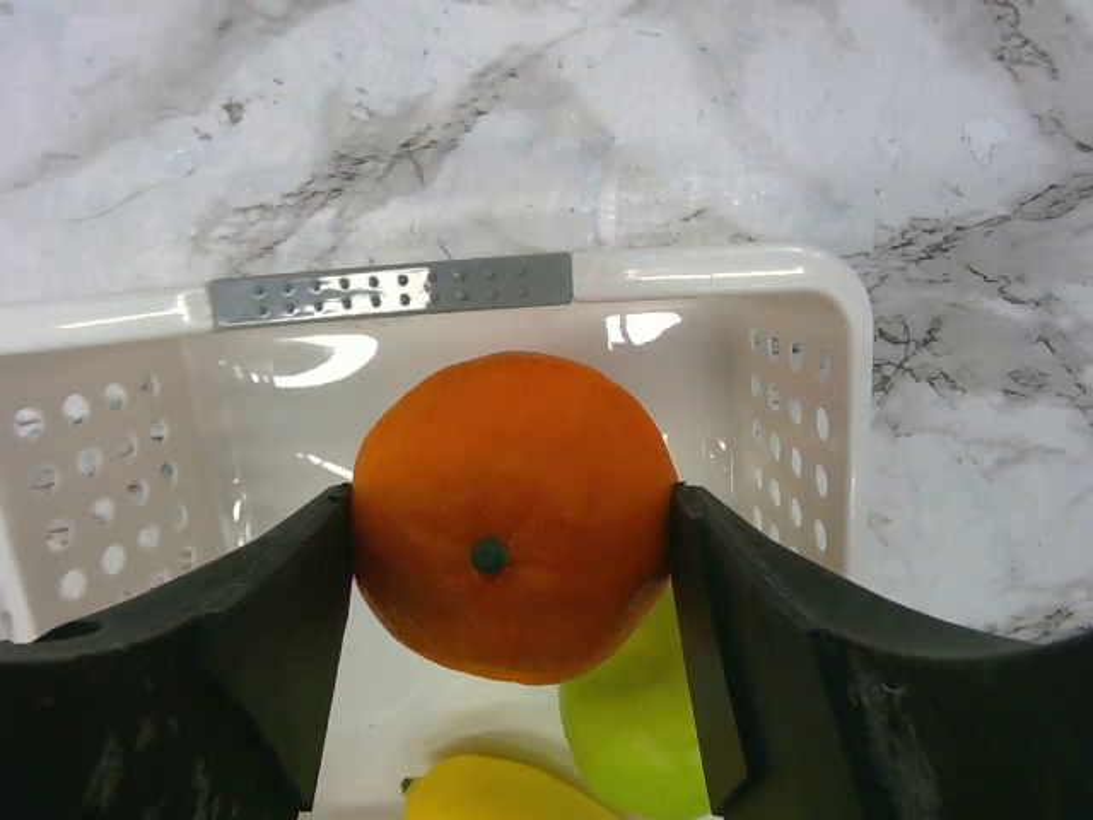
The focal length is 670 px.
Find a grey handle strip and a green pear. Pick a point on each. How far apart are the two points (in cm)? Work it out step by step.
Grey handle strip: pixel (537, 281), depth ≈ 14.5 cm
Green pear: pixel (627, 718), depth ≈ 19.3 cm
Gap in the image plane ≈ 11.9 cm
Depth gap = 19.3 - 14.5 = 4.8 cm
Straight-line distance = √(gap in the image plane² + depth gap²) = √(11.9² + 4.8²) = 12.8 cm
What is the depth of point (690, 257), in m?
0.14
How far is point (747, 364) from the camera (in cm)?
21.8
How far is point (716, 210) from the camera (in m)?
0.22
